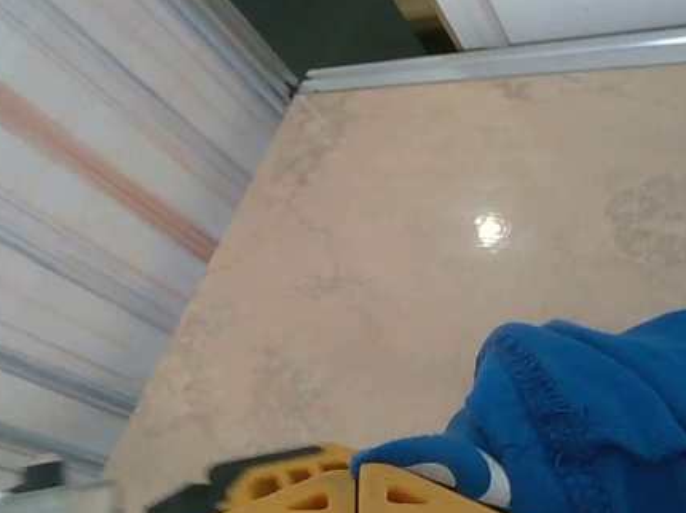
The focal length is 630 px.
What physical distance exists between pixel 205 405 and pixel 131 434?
10.8 cm

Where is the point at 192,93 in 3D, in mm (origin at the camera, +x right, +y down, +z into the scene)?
(-189, -204, 795)

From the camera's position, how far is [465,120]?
642mm

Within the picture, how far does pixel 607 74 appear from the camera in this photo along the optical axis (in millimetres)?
571

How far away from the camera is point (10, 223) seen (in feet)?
2.147

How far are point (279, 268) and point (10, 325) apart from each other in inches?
11.40

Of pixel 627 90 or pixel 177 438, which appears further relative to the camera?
pixel 177 438

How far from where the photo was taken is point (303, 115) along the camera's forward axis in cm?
80.8

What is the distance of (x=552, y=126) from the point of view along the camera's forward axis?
57.5 cm

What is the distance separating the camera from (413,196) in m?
0.630

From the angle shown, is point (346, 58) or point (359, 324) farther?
point (346, 58)

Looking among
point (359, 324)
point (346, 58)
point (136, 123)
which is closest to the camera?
point (359, 324)

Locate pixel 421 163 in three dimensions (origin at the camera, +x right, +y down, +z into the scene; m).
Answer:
(0.081, -0.095, 0.646)

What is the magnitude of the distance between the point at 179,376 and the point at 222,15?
443 mm

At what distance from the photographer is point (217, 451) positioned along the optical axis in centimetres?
60.8

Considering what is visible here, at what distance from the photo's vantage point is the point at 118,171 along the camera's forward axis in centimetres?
73.6

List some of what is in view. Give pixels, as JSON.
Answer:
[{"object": "t-shirt", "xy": [646, 403]}]

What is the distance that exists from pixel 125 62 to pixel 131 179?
0.132 meters
